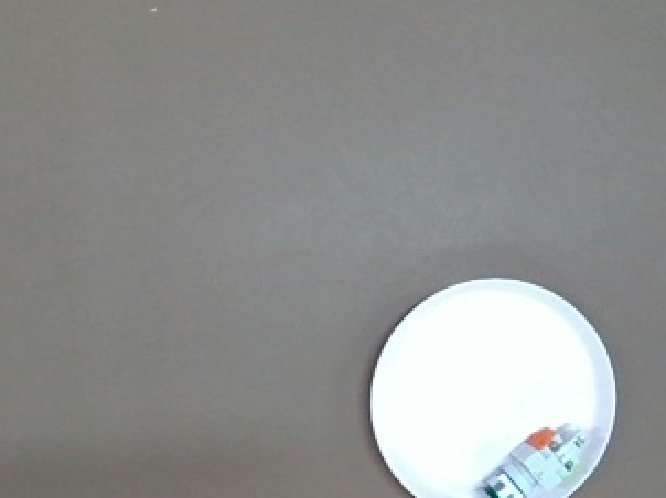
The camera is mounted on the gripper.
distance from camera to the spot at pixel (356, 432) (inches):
25.5
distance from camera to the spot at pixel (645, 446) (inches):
26.0
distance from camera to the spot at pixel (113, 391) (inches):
25.1
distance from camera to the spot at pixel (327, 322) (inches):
25.7
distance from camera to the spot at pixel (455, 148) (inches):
26.3
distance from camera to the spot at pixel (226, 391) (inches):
25.3
